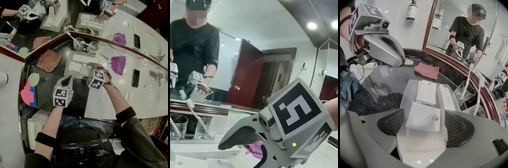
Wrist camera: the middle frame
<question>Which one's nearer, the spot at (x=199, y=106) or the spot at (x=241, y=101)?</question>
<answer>The spot at (x=199, y=106) is closest.</answer>
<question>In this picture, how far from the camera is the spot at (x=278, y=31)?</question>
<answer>Somewhere near 191.4 cm.</answer>
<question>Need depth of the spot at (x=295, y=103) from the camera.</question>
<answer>Somewhere near 14.4 cm.</answer>
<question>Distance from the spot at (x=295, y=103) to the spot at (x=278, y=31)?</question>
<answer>Around 202.1 cm.</answer>
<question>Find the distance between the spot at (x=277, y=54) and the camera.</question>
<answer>217.9 cm, roughly.</answer>
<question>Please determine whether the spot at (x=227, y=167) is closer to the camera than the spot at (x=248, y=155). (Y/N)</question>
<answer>Y</answer>
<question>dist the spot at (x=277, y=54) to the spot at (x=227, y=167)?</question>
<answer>217.5 cm or so.</answer>
